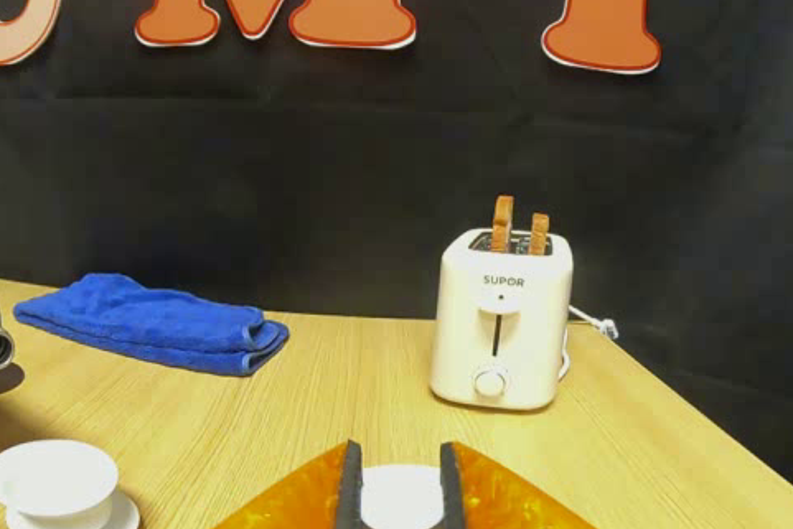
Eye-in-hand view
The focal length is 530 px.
[request] Is the toaster less wide than 20 cm? Return a boolean.
[reply] true
[request] In the frame, is the blue cloth at <121, 317> to the right or to the left of the toaster?
[reply] left
